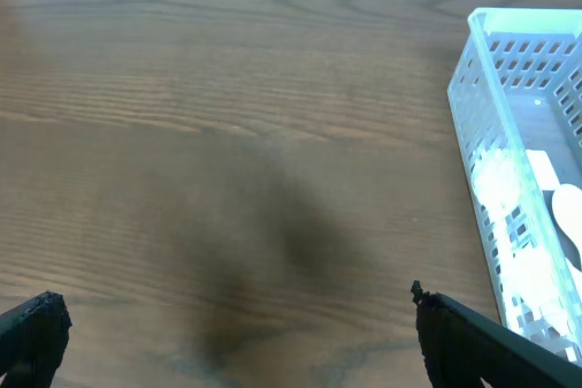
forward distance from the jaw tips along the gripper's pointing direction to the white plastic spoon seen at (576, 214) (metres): 0.204
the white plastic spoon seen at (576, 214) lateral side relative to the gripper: right
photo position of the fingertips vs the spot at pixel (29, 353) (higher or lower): higher
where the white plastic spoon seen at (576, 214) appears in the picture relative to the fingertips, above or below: above
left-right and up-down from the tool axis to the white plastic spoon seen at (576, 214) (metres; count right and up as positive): 0.291, -0.093
